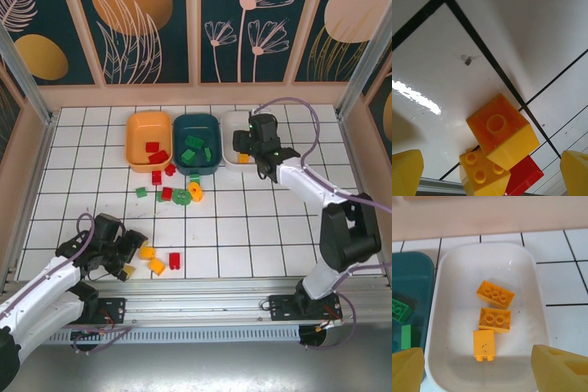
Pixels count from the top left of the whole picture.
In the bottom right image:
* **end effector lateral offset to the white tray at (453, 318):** Left 3.9 centimetres.
